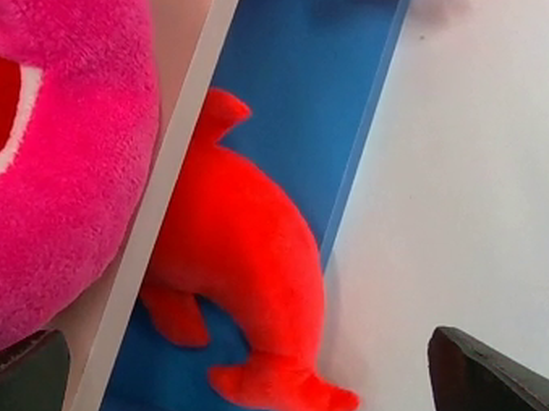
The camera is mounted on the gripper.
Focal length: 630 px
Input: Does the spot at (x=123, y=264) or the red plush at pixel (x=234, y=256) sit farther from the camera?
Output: The red plush at pixel (x=234, y=256)
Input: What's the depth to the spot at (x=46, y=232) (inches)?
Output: Around 5.1 in
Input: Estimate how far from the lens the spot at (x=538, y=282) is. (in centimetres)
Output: Around 26.4 cm
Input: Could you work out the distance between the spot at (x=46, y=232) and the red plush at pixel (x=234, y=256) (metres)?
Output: Around 0.129 m
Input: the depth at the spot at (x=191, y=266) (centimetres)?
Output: Around 25.9 cm
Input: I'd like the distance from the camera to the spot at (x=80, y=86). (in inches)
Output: Around 5.5 in
